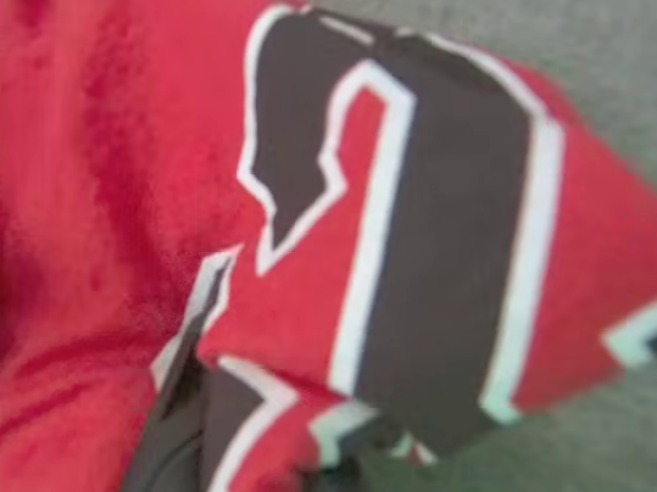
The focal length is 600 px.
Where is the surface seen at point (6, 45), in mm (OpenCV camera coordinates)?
(-80, -51, 143)

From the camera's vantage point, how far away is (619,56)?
101 mm

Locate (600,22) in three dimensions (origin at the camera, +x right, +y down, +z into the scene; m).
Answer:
(0.042, -0.035, 0.103)

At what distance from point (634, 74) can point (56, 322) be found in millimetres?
117

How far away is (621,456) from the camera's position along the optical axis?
0.095m

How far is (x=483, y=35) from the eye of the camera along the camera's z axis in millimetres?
110

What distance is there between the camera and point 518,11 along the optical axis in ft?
0.355

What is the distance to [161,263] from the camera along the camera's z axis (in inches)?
4.95

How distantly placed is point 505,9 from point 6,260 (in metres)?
0.117

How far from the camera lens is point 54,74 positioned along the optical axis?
0.133 metres

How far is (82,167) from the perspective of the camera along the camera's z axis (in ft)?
0.411

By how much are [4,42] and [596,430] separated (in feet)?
0.502

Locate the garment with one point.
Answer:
(31, 228)

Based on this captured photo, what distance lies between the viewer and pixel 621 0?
102 millimetres
